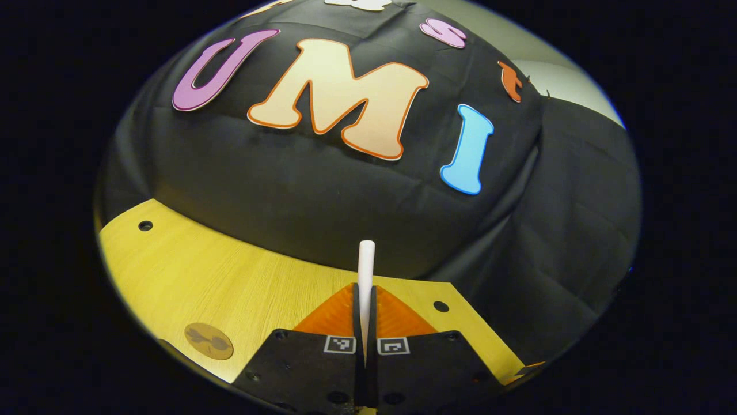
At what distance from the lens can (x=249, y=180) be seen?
351 millimetres

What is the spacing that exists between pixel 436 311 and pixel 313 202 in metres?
0.495

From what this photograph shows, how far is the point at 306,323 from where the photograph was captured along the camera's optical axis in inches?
3.17

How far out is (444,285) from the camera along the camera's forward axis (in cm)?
63.0

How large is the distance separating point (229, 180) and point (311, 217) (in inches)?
9.09

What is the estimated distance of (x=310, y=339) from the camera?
6.1 cm

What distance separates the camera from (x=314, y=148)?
36.1 centimetres

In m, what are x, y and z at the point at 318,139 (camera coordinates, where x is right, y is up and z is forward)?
(-0.104, 0.172, 0.354)

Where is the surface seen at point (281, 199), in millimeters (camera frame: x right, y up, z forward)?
(-200, 29, 391)

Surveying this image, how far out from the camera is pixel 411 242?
21.23 inches

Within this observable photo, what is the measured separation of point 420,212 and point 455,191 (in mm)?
134

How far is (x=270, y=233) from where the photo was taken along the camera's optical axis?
42.2 cm

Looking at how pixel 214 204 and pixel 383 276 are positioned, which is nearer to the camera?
pixel 214 204

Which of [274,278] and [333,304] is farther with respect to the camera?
[274,278]

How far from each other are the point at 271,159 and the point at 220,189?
0.160m

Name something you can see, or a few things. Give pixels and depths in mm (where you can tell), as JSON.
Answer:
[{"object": "toothbrush", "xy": [367, 266], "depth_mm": 135}, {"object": "desktop", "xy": [190, 276]}]

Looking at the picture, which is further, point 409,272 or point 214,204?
point 409,272

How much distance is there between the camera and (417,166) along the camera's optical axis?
43.8cm
